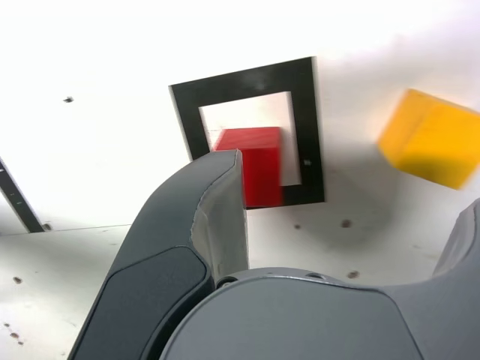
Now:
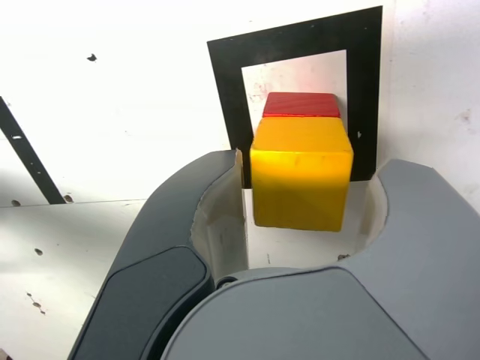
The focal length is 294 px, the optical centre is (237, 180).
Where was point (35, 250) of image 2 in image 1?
[14, 278]
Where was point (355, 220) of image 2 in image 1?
[313, 239]
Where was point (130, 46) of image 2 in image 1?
[102, 89]
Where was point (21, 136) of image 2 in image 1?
[3, 168]
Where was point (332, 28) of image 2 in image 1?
[274, 73]
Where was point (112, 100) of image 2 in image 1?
[88, 136]
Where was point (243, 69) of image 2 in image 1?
[200, 108]
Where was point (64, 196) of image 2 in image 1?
[42, 225]
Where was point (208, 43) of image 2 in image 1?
[171, 86]
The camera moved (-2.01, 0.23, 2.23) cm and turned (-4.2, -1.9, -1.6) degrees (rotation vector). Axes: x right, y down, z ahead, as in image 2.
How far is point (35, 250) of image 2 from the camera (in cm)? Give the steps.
In image 1: (14, 278)
Lens distortion: small
Without the rotation = (14, 278) rotated by (4.2, 1.9, 1.6) degrees = (31, 247)
Shift in x = 31 - 35 = -4 px, too small to triangulate
Depth by eye ≈ 32.1 cm
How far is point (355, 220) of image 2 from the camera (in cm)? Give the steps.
In image 1: (313, 239)
Lens distortion: small
Without the rotation = (313, 239) rotated by (4.2, 1.9, 1.6) degrees = (321, 220)
Shift in x = 321 - 355 = -34 px
Pixels from centre = 321 - 237 = 84 px
Depth = (focal length * move right - pixels from centre * move ahead) / shift = (294 * (-2.01) - 84 * 2.23) / (-34) = (-590.94 - 187.32) / (-34) = -778.26 / (-34) = 22.9 cm
